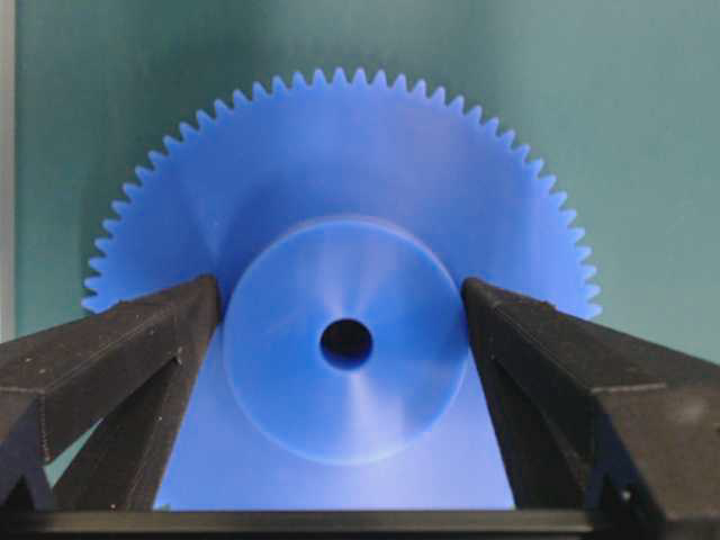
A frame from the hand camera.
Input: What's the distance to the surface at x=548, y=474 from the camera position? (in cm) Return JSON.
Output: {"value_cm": 12.5}
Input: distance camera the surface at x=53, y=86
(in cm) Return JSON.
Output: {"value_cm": 17.3}
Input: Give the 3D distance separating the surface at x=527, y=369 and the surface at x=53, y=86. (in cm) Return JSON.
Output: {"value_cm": 13.0}
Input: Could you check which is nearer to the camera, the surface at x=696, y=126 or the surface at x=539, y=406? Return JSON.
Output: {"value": "surface at x=539, y=406"}
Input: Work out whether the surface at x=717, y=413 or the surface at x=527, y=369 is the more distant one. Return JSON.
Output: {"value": "surface at x=527, y=369"}
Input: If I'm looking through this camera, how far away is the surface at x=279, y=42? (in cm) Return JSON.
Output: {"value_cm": 18.0}
